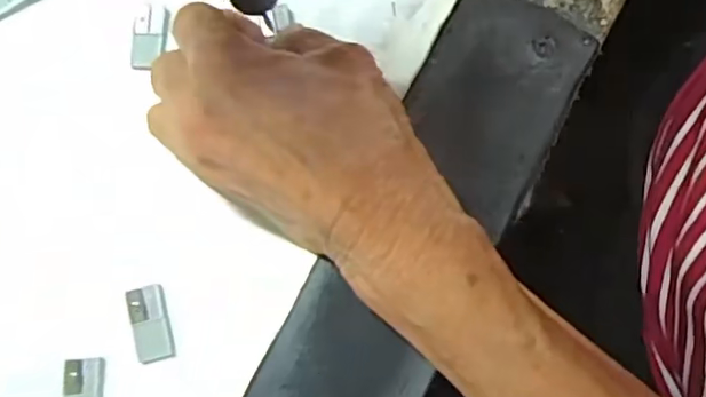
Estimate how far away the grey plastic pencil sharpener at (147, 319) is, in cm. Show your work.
Edge pixels: (142, 287), (158, 361)
True size ≈ 2.8 cm
Apparent size = sqrt((158 - 142)^2 + (361 - 287)^2) = 76 px
Focal length ≈ 660 px
Distance from the camera = focal length * true size / apparent size = 660 * 2.8 / 76 = 24.3 cm
